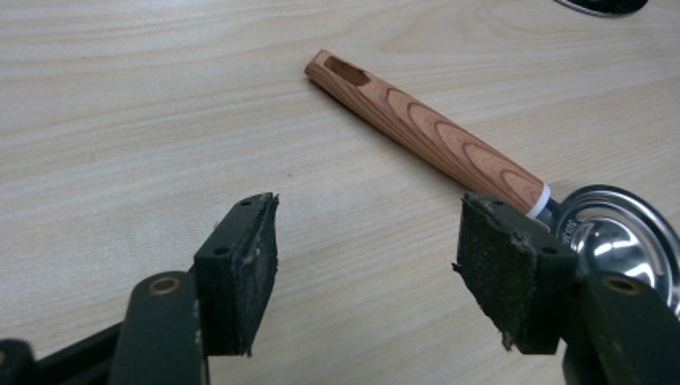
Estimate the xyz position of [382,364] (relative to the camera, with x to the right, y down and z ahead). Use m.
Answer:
(0.016, 0.067, 0.135)

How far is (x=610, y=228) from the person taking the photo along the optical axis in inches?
6.86

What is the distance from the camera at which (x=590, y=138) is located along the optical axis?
19.3 centimetres

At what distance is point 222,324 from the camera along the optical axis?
0.227 feet

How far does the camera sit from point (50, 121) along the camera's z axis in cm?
13.3

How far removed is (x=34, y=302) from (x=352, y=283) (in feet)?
0.361

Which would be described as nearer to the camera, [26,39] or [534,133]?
[26,39]

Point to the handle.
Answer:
(425,133)

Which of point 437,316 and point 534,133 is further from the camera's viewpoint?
point 534,133

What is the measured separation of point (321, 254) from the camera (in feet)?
0.462

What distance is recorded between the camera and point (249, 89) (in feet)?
0.512

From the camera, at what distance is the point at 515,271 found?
7.4 cm

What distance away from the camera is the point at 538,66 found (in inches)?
7.97

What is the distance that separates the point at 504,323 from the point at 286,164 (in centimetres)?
10.2

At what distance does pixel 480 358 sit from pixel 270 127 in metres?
0.132

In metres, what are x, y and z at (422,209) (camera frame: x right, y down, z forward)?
(0.038, 0.008, 0.160)

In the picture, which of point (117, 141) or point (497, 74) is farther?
point (497, 74)

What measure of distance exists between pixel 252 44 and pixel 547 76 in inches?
6.56
